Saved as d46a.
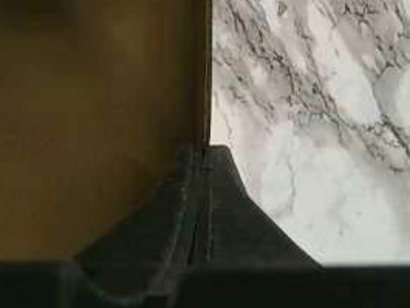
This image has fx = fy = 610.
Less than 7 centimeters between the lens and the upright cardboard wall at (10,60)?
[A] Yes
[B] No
B

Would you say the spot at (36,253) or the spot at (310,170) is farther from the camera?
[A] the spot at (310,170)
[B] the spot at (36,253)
A

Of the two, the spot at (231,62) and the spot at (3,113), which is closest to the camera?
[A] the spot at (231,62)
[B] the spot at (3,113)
B

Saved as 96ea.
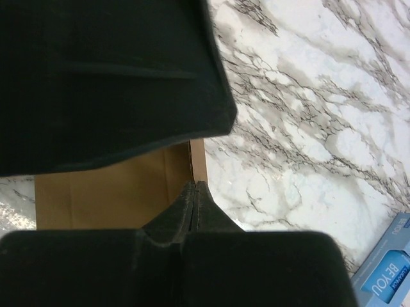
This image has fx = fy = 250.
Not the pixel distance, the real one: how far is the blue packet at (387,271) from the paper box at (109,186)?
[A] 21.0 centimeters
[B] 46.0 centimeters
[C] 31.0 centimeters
C

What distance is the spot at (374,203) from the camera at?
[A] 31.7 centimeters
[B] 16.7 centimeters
A

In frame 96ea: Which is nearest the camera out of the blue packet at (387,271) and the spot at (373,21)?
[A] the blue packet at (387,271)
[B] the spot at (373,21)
A

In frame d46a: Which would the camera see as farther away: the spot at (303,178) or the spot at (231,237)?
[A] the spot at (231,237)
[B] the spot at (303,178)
B

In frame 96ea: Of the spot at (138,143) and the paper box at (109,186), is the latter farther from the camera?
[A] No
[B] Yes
B

